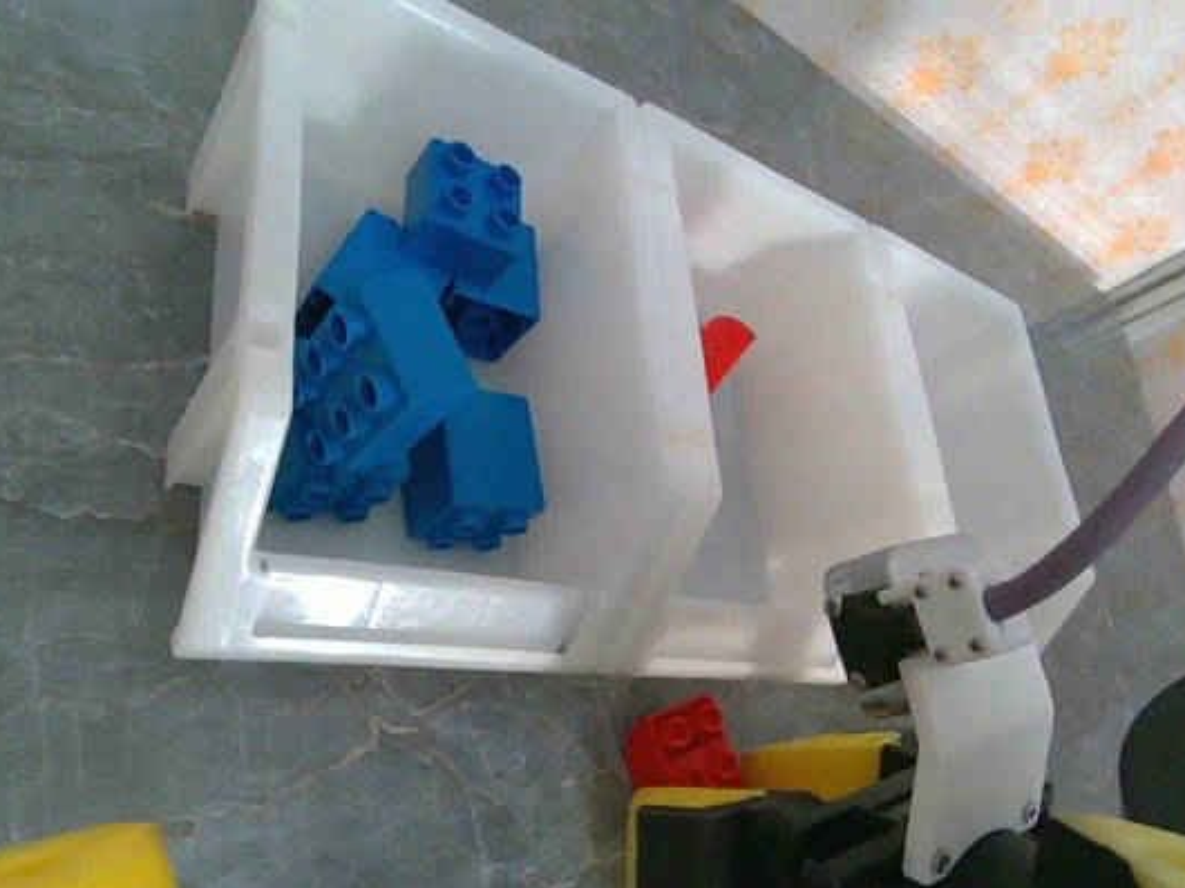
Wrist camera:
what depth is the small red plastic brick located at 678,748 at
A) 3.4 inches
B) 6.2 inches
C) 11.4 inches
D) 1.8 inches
C
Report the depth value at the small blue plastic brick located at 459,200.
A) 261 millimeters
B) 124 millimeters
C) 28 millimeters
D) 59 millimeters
A
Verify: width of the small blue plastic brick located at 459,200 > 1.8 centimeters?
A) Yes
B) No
A
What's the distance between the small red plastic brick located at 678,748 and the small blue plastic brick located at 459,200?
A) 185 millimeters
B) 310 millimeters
A
